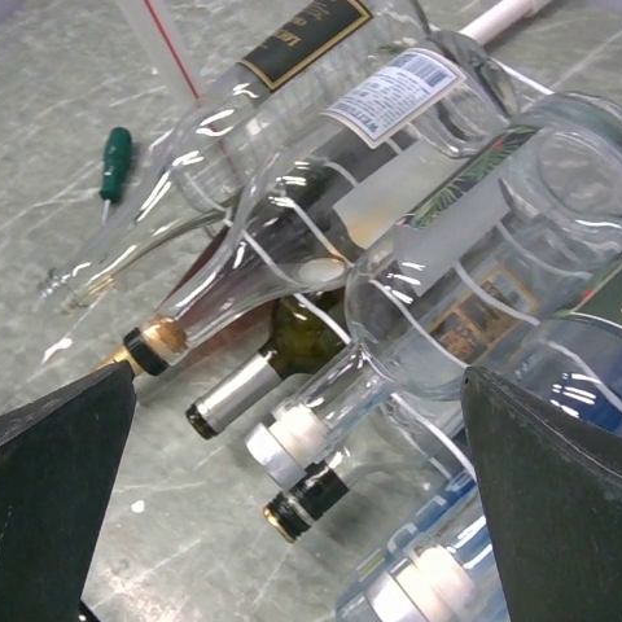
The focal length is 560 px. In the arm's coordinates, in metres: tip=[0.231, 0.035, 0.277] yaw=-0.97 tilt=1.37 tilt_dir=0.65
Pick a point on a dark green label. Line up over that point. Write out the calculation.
Dark green label: pixel (323, 25)
Where the gripper would land: (396, 520)
Offset right in the image: about -0.010 m
Offset up in the image: about 0.261 m
Image right, in the arm's axes = (cos(yaw), sin(yaw)) = (cos(-0.97), sin(-0.97)) = (0.565, -0.825)
Image up, in the arm's axes = (-sin(yaw), cos(yaw)) = (0.825, 0.565)
Move = offset right * image right + offset up * image up = -0.010 * (0.565, -0.825) + 0.261 * (0.825, 0.565) = (0.210, 0.156) m
Goal = tip + move = (0.231, 0.035) + (0.210, 0.156) = (0.441, 0.191) m
Length of the move = sqrt(0.210^2 + 0.156^2) = 0.262 m
Already lined up (within 0.02 m)? 0.262 >= 0.02, so no
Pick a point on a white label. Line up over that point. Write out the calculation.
White label: pixel (414, 80)
Where the gripper would land: (396, 520)
Offset right in the image: about 0.041 m
Offset up in the image: about 0.198 m
Image right, in the arm's axes = (cos(yaw), sin(yaw)) = (cos(-0.97), sin(-0.97)) = (0.565, -0.825)
Image up, in the arm's axes = (-sin(yaw), cos(yaw)) = (0.825, 0.565)
Move = offset right * image right + offset up * image up = 0.041 * (0.565, -0.825) + 0.198 * (0.825, 0.565) = (0.187, 0.078) m
Goal = tip + move = (0.231, 0.035) + (0.187, 0.078) = (0.418, 0.113) m
Length of the move = sqrt(0.187^2 + 0.078^2) = 0.203 m
Already lined up (within 0.02 m)? 0.203 >= 0.02, so no
